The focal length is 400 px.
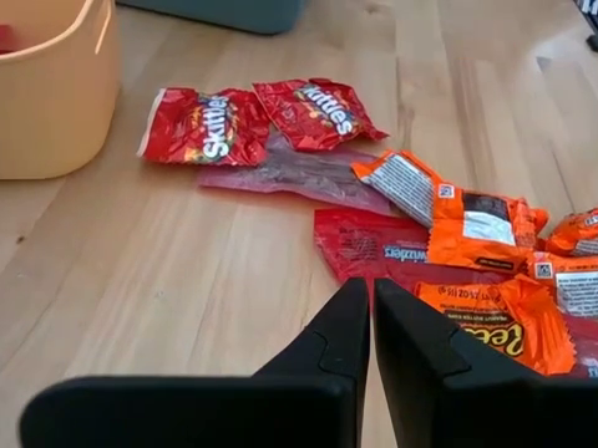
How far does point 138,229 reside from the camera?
21.6 cm

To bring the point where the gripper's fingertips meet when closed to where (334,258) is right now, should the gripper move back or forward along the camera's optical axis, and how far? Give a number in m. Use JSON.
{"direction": "forward", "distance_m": 0.101}

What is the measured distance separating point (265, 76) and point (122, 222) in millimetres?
161

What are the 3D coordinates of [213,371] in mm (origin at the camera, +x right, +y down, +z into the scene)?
(-36, 63, 174)

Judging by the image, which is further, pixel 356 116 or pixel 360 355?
pixel 356 116

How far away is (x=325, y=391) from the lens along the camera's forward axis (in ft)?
0.111

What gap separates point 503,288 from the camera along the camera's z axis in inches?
7.41

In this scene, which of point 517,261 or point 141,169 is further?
point 141,169

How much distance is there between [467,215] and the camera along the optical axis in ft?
0.683

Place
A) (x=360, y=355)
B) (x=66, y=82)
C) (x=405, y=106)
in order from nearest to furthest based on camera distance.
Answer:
1. (x=360, y=355)
2. (x=66, y=82)
3. (x=405, y=106)

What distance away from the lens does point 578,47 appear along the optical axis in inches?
15.82

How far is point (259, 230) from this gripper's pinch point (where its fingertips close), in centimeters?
12.2

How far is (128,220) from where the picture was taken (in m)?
0.219

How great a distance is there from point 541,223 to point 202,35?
294 millimetres

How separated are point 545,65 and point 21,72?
413 mm

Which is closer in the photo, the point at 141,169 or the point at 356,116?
the point at 141,169

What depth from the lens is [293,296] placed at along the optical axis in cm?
19.8

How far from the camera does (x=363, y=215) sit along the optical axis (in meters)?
0.227

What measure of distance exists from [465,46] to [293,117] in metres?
0.222

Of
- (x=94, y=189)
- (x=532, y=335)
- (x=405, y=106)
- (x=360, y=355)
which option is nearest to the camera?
(x=360, y=355)

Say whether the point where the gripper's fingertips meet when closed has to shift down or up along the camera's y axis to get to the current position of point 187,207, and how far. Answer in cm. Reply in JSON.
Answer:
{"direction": "up", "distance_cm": 2.9}

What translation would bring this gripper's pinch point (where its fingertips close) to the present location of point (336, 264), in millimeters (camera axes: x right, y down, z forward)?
(-1, 1, 99)

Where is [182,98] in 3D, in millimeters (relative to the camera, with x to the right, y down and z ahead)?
(-74, -80, 268)

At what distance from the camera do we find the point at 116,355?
0.576 ft

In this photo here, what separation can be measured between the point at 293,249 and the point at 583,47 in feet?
1.355

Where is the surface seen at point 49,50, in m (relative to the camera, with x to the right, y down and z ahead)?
(-0.100, -0.070, 0.172)
